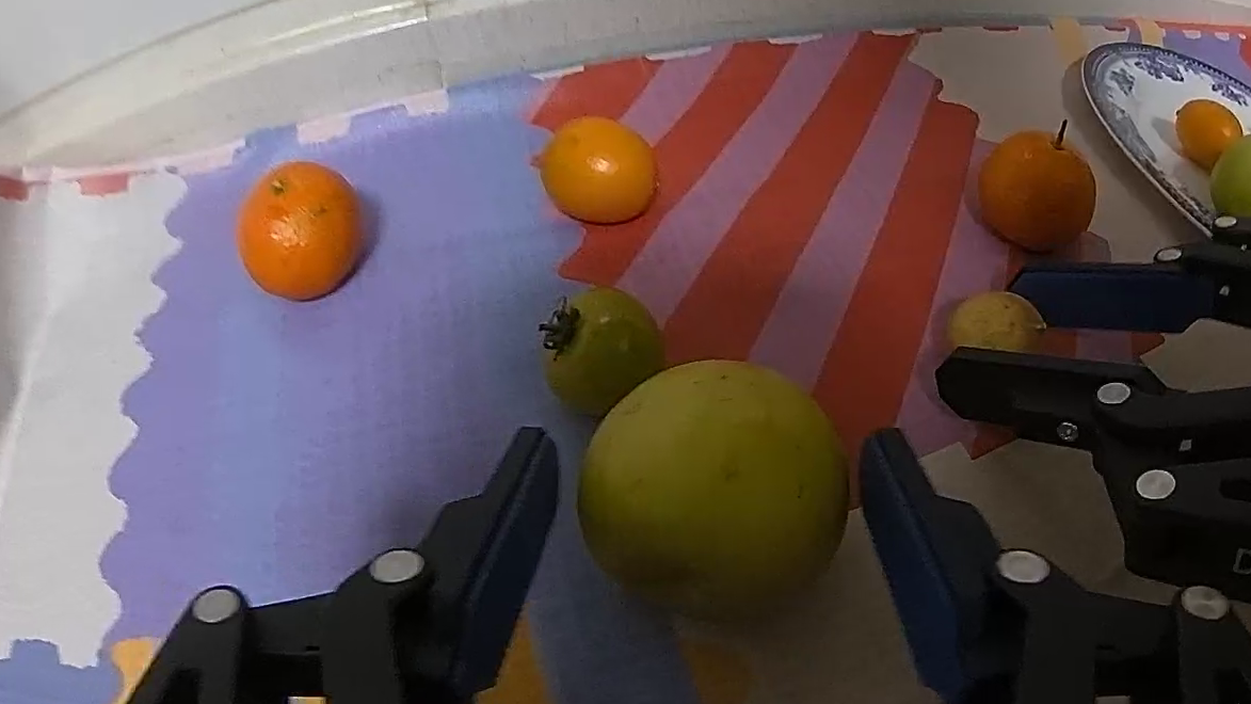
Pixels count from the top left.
Prompt: Ignore everything else; how wide is the big yellow-green citrus at (714, 489)? Reply in plain English.
Response: 4.6 centimetres

Prompt: Compute the depth of the big yellow-green citrus at (714, 489) in camera coordinates. Reply in plain English.
Response: It's roughly 9.5 centimetres from the lens.

